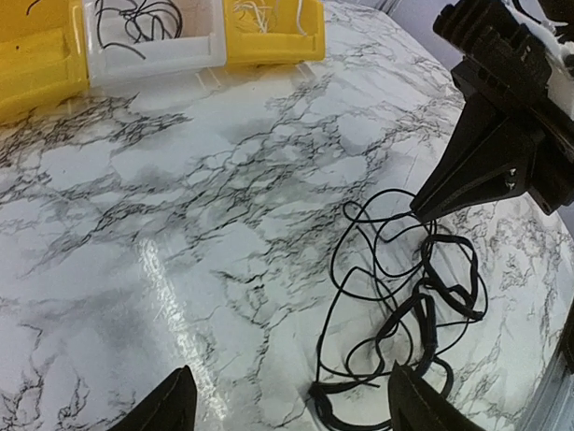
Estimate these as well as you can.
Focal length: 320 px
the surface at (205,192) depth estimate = 215 millimetres
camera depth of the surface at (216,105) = 263 millimetres
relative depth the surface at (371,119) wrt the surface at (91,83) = 137 millimetres
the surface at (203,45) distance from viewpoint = 239 millimetres
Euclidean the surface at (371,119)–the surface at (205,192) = 213 millimetres
